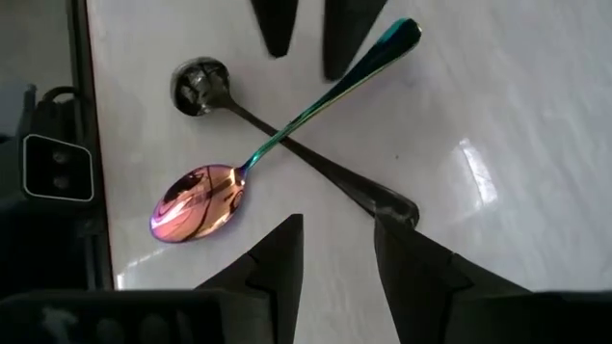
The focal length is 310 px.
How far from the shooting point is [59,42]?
283 millimetres

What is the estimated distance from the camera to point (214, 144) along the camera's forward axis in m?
0.216

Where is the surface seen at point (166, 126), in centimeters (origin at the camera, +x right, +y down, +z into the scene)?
(-10.2, -3.3, 23.1)

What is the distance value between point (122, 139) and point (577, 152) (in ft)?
0.953

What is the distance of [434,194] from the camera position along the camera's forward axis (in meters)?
0.171

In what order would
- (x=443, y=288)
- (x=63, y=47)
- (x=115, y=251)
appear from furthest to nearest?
(x=63, y=47) → (x=115, y=251) → (x=443, y=288)

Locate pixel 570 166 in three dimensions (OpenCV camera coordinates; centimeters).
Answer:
(13.5, -0.3, 15.7)

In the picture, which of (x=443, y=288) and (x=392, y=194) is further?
(x=392, y=194)

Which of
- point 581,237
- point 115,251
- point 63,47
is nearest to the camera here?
point 581,237

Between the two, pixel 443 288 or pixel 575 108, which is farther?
pixel 575 108

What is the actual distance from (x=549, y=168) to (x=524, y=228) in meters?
0.035

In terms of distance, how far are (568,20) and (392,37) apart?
0.339 ft

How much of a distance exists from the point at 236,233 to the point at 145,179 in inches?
3.29

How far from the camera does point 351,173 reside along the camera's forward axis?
180 mm

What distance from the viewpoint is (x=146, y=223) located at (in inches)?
8.55

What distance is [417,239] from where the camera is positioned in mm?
84

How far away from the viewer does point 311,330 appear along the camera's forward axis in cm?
17.3

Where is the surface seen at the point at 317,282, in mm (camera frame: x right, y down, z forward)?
(7, 63, 178)

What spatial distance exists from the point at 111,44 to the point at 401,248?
29.5 cm

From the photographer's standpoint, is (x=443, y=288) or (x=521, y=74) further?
(x=521, y=74)

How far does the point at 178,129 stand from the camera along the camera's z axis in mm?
227

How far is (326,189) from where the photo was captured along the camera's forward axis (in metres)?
0.188

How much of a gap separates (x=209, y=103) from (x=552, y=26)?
0.686ft
